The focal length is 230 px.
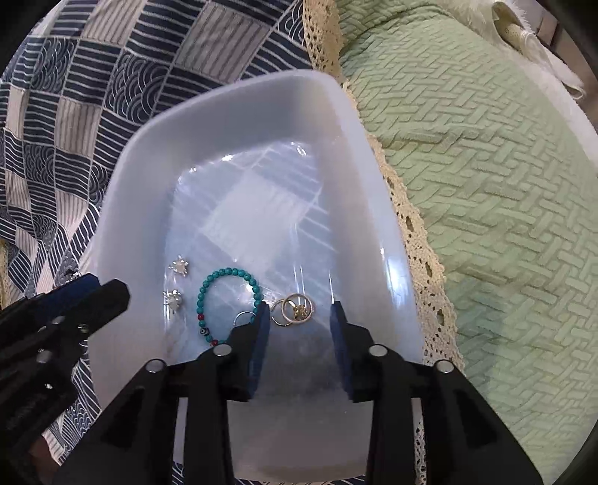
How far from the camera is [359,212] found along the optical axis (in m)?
0.117

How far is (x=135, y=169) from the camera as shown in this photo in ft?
0.579

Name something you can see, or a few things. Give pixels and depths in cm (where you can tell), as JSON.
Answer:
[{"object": "turquoise bead bracelet", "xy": [228, 271]}, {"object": "white tray", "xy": [123, 209], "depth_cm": 16.2}]

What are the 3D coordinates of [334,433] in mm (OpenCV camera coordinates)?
(28, 139, 129)

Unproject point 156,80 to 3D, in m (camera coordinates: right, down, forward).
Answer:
(-0.141, -0.169, 0.152)

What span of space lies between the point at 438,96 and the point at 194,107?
0.709ft

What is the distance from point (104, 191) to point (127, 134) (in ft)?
0.351

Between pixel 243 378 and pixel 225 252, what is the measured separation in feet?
0.449

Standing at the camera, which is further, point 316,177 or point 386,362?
point 316,177

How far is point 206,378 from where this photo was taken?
0.062 metres

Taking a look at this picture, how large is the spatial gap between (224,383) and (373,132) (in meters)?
0.188

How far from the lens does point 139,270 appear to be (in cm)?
17.0

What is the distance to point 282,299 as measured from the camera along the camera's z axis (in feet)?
0.551

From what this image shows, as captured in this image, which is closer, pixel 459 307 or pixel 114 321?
pixel 459 307

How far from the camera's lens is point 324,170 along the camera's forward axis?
18.5 cm

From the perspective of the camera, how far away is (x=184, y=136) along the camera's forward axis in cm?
19.8

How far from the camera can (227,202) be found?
207 millimetres

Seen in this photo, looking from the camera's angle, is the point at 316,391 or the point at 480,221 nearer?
the point at 480,221
